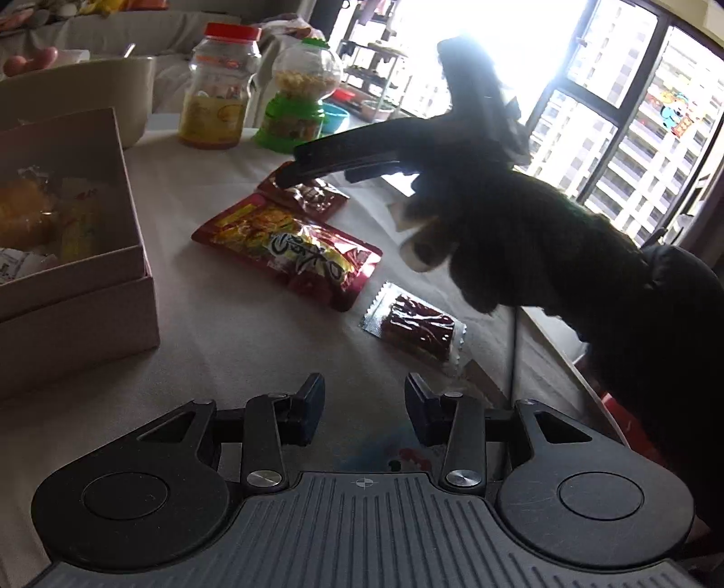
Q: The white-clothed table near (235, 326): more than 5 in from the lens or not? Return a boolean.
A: true
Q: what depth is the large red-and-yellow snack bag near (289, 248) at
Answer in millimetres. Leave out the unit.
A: 222
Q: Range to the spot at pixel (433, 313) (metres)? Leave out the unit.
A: 0.248
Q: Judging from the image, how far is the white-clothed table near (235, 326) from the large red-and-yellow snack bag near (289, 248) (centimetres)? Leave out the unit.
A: 6.7
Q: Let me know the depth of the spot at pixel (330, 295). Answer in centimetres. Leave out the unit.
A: 21.4
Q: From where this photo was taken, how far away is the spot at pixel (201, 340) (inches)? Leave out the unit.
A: 6.6
